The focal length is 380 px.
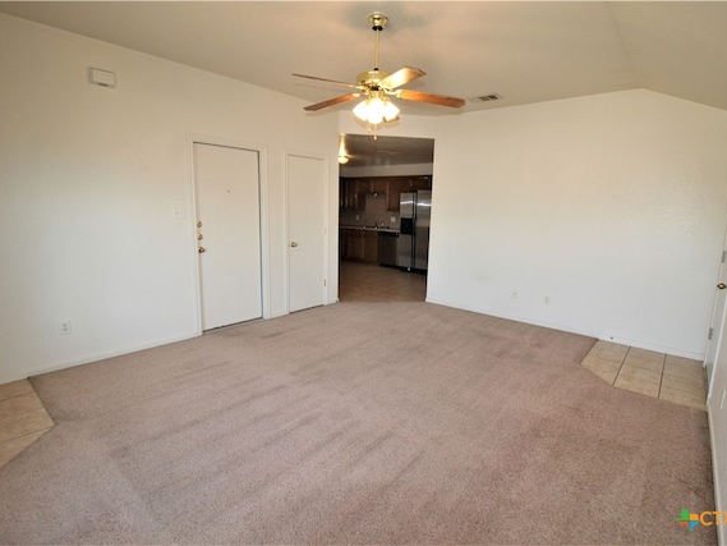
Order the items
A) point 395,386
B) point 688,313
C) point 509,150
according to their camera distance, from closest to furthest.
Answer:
point 395,386
point 688,313
point 509,150

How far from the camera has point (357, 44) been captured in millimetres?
2934

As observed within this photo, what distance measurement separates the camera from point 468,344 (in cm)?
399

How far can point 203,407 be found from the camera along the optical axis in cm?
274

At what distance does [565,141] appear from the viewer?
4.24m

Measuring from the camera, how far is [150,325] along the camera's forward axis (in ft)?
12.5

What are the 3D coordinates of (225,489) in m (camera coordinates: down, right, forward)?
(1.10, -0.70, 1.97)

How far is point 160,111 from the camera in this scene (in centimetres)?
362

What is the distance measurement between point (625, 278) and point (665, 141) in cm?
139

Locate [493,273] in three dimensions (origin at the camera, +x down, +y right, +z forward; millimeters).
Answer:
(1, 1739, 5018)

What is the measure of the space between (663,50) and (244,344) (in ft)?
13.8

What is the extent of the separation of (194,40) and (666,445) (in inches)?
174

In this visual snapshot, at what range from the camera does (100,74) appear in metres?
3.22

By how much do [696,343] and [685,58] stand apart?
8.72 ft

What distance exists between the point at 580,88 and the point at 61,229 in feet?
16.1

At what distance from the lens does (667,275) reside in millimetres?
3713

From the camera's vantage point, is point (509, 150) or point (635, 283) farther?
point (509, 150)

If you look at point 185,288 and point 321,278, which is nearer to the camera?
point 185,288

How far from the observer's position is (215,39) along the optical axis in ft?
9.94

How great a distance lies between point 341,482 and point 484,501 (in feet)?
2.38

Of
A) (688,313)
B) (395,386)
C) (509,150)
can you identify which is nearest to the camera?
(395,386)

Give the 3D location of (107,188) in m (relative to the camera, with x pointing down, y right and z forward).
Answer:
(-0.73, -2.21, 3.39)

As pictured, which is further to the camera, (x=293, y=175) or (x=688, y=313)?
(x=293, y=175)
